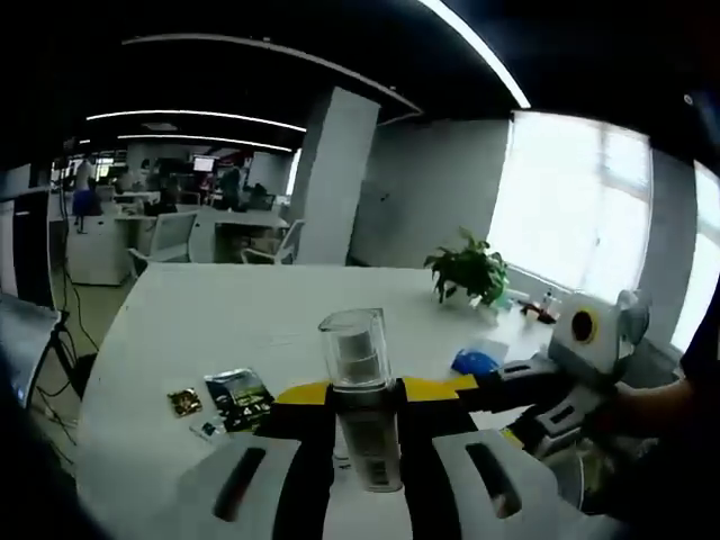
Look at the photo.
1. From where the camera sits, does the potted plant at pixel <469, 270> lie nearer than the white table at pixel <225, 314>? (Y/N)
N.
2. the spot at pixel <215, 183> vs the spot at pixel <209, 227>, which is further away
The spot at pixel <215, 183>.
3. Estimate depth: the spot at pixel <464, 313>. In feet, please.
3.4 ft.
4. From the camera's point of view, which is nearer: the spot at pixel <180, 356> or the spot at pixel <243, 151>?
The spot at pixel <180, 356>.
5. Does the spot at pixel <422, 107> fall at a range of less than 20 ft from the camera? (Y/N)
Y.
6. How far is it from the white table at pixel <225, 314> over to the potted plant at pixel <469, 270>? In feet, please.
3.1 ft.
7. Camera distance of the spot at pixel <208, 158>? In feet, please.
12.8 ft.
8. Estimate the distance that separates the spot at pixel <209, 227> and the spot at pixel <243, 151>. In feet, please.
12.1 ft.
